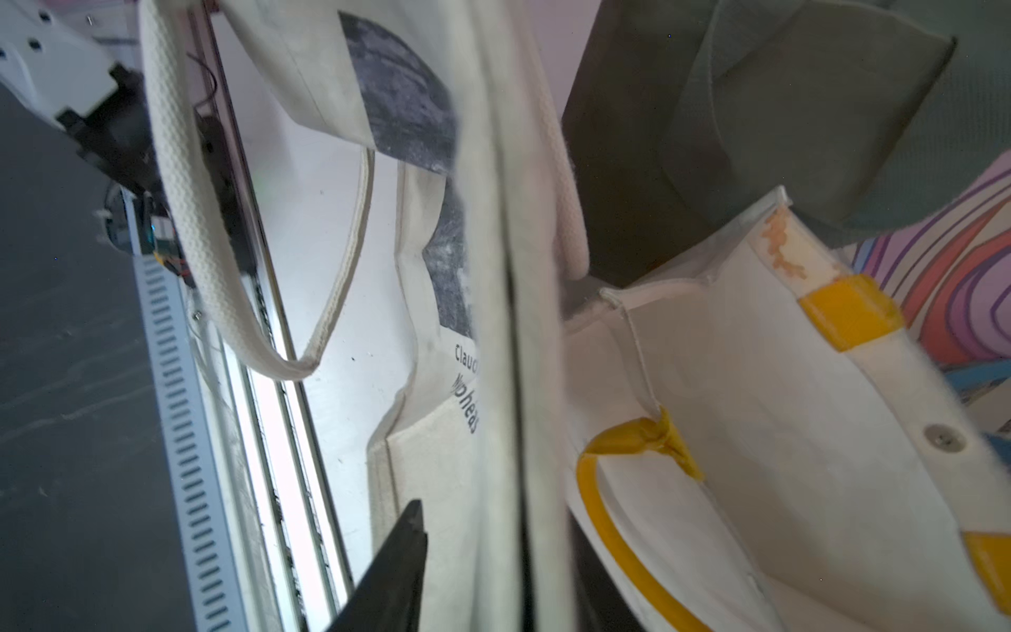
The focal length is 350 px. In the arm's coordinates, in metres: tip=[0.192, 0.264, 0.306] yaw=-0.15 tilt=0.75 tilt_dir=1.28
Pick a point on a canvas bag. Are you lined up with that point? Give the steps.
Canvas bag: at (844, 523)
Going straight down, the gripper lands at: (491, 517)
Error right in the picture: about 0.288 m
Error up in the picture: about -0.039 m
Picture right, in the arm's axes = (cos(yaw), sin(yaw)) = (cos(-0.15), sin(-0.15)) = (0.989, -0.149)
Picture up, in the arm's axes = (-sin(yaw), cos(yaw)) = (0.149, 0.989)
Move = error right * picture right + error up * picture up = 0.288 * (0.989, -0.149) + (-0.039) * (0.149, 0.989) = (0.279, -0.081) m
Target = tip + move = (0.192, 0.264) + (0.279, -0.081) = (0.471, 0.183) m
Length of the move = sqrt(0.279^2 + (-0.081)^2) = 0.291 m
Lined up (within 0.02 m)? 0.291 >= 0.02, so no
